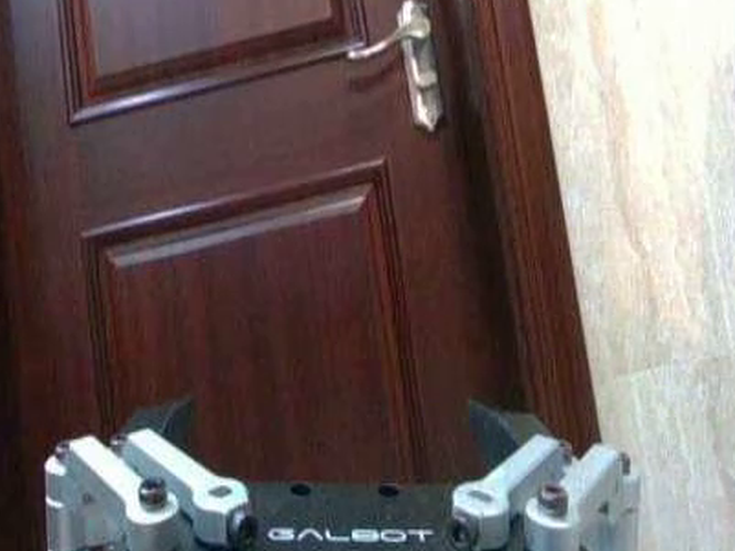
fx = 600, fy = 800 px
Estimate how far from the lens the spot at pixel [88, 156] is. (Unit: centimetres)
~83.2 centimetres.
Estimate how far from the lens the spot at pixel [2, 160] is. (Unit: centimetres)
~82.3 centimetres.
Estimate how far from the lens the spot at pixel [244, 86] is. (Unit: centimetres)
~84.7 centimetres.
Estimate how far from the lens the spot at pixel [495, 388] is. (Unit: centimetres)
~84.7 centimetres.
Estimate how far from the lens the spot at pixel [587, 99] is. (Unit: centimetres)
~77.1 centimetres.
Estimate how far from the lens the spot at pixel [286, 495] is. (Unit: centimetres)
~14.4 centimetres.
